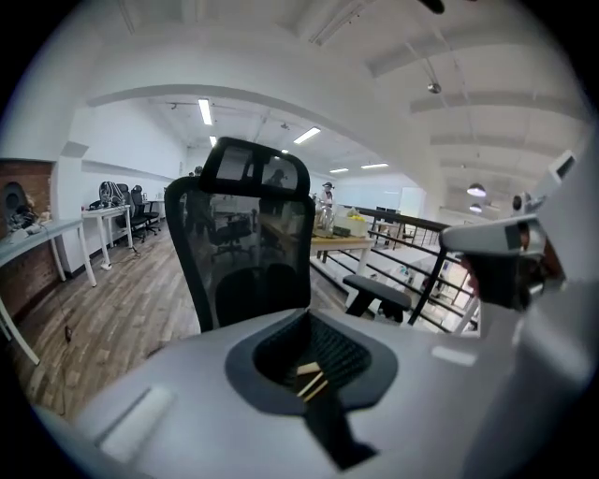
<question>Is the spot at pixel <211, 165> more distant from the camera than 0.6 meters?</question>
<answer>no</answer>
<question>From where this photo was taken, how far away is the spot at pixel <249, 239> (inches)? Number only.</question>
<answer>17.1</answer>
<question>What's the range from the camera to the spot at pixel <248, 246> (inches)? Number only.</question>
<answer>17.0</answer>
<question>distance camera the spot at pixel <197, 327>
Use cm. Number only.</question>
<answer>82.2</answer>
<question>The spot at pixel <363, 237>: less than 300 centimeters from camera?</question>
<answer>yes</answer>
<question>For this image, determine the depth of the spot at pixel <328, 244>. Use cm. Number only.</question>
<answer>91.3</answer>
